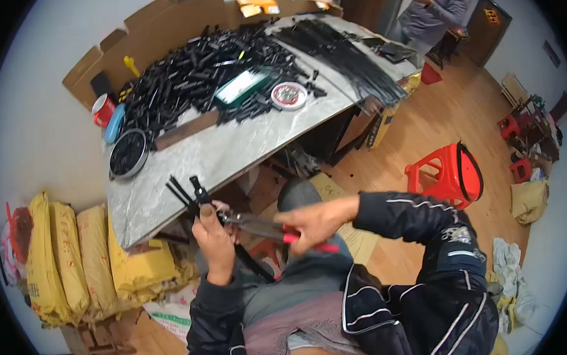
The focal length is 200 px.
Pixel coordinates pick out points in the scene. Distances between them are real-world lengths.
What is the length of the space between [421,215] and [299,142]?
1009 mm

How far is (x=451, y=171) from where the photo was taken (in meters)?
0.806

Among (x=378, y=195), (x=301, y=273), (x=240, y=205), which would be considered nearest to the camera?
(x=378, y=195)

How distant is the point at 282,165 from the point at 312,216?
3.449ft

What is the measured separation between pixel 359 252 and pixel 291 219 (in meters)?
0.976

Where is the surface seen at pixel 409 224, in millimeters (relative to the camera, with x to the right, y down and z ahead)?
(187, 70, 246)

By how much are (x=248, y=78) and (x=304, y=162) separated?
2.673 ft

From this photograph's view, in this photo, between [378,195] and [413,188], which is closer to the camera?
[378,195]

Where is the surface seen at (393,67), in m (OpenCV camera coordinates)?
(0.425, -0.429, 0.596)

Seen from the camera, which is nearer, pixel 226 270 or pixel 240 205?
pixel 226 270

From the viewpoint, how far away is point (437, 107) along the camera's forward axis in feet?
5.684

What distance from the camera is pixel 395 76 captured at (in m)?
0.578

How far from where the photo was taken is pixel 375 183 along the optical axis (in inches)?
49.76

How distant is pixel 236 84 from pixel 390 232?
48.8cm

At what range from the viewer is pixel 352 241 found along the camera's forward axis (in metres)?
1.107

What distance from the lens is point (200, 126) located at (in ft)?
1.471

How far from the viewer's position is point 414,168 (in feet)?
4.017

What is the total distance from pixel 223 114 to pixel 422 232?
1.593 feet

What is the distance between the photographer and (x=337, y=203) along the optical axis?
28.4 cm

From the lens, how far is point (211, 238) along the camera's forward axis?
0.270 meters

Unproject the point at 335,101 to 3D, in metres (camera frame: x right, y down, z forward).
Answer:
(0.141, -0.207, 0.497)

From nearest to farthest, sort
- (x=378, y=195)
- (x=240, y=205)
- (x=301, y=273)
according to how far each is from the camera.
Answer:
(x=378, y=195) → (x=301, y=273) → (x=240, y=205)
